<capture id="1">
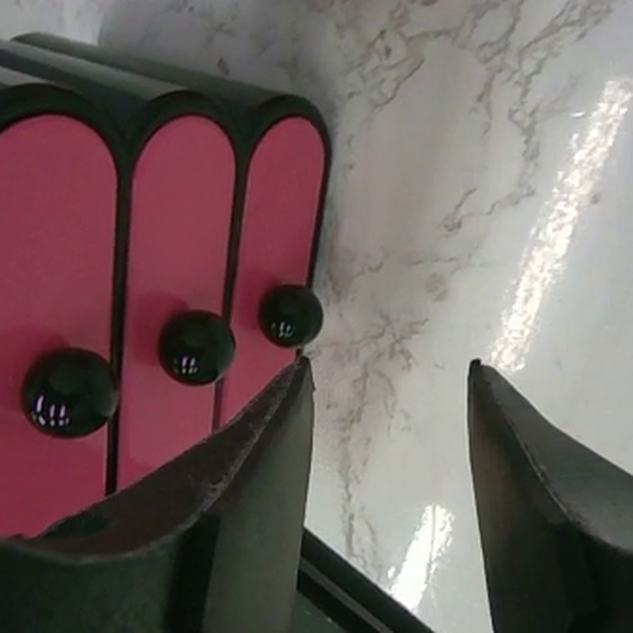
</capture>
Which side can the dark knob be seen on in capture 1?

Left.

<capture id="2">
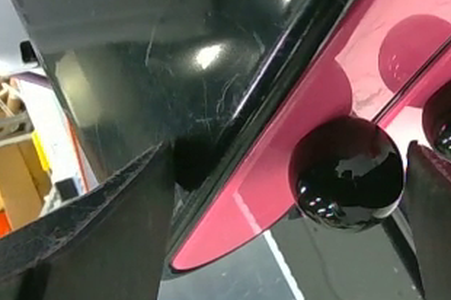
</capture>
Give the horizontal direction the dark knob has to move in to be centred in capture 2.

Left.

